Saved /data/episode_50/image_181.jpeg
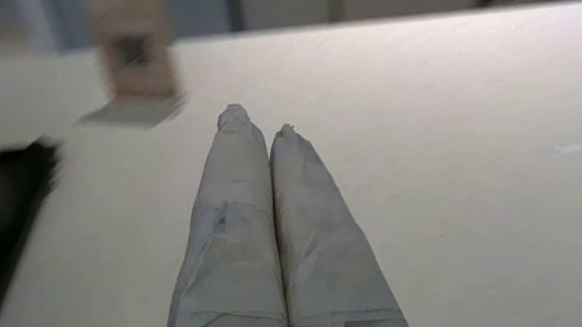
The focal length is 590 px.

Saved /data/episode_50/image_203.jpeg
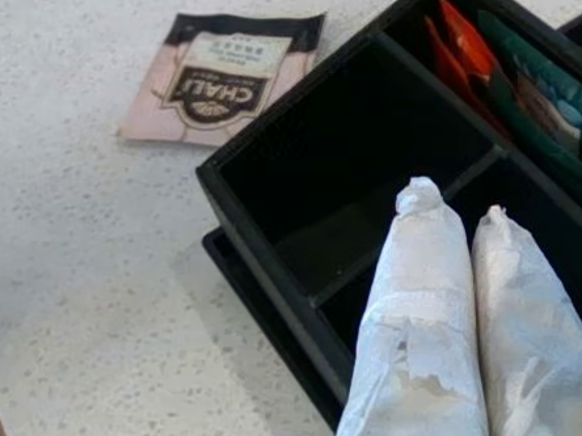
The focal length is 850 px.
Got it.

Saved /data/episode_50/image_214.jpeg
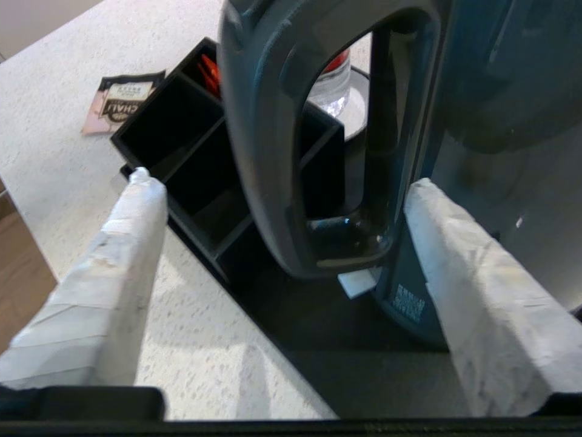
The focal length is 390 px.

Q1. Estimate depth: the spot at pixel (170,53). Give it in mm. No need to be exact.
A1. 478

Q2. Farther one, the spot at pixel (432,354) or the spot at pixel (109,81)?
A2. spot at pixel (109,81)

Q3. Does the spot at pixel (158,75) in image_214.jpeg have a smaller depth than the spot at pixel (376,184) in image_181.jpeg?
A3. Yes.

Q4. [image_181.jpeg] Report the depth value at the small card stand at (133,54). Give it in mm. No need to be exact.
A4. 691

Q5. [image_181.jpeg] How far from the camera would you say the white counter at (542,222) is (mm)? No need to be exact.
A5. 543

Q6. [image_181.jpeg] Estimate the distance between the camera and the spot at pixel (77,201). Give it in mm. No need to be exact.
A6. 601

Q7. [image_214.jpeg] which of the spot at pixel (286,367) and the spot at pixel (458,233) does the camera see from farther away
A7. spot at pixel (286,367)

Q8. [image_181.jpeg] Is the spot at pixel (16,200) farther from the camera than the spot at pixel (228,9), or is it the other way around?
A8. spot at pixel (228,9)

